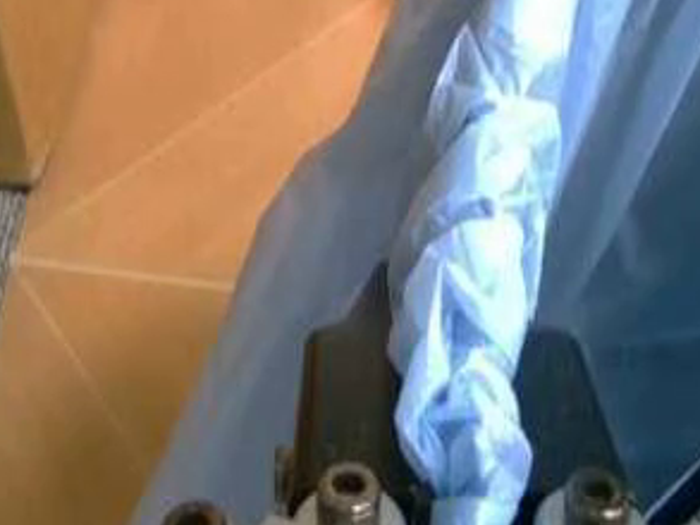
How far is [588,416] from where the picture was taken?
0.358 ft

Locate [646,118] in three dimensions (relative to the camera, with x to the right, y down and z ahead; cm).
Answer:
(7.2, -2.6, 18.8)

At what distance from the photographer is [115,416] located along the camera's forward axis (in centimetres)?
46.8

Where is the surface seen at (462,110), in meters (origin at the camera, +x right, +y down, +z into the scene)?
(0.015, -0.015, 0.106)

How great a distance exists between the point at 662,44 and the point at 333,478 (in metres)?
0.123

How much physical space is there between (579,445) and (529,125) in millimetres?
34

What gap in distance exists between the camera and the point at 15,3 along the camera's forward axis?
0.460 m

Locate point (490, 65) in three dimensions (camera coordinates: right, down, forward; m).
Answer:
(0.019, -0.020, 0.105)

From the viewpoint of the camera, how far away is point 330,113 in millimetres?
610

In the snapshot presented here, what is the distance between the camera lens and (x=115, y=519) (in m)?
0.438

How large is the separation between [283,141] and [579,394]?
0.490 meters

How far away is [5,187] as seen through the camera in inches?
20.89

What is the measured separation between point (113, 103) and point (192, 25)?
0.088 meters

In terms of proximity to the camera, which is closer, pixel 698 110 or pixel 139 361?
pixel 698 110

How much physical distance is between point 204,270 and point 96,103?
0.450ft

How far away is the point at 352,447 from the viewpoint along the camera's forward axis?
0.344 feet

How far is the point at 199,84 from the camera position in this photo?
600mm

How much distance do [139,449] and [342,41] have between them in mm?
312

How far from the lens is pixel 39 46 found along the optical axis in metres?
0.497
